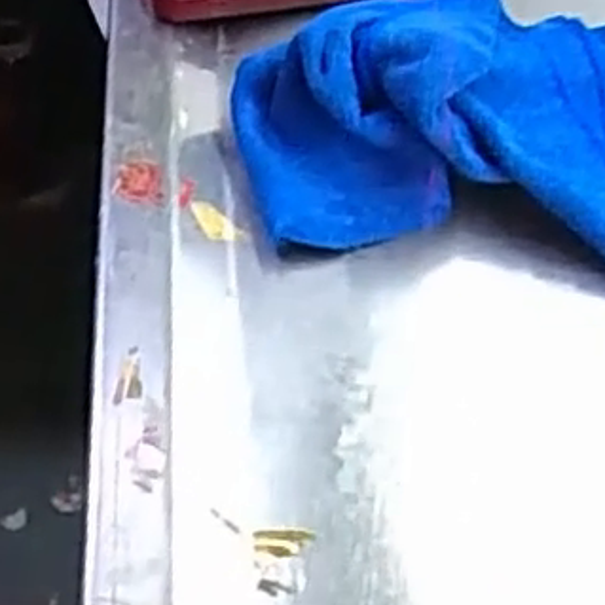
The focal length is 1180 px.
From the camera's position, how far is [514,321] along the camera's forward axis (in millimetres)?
407

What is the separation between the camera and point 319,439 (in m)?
0.353

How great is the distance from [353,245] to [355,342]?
0.128 feet

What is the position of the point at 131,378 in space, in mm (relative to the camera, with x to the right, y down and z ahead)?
(-51, 22, 352)

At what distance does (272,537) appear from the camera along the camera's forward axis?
331mm

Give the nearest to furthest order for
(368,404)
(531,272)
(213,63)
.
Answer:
(368,404)
(531,272)
(213,63)

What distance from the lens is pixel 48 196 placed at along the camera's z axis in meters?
1.163

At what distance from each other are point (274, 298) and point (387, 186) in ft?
0.183

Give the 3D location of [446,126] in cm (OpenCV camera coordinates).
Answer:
(4.7, -5.8, 38.7)

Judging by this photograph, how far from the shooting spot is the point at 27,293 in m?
1.186

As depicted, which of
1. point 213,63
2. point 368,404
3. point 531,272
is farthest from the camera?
point 213,63

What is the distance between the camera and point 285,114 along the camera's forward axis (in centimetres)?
41.3

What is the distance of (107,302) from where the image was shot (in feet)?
1.224

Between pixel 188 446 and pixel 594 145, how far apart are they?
179 millimetres

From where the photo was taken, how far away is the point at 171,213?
1.296 ft

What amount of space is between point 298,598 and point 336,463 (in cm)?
4.1

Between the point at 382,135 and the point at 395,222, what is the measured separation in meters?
0.030

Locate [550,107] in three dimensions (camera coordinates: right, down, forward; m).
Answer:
(0.089, -0.070, 0.422)

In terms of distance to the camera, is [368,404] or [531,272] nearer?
[368,404]

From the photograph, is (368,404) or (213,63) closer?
(368,404)

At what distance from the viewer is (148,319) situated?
36.9 centimetres

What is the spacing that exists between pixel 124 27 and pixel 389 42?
0.403ft
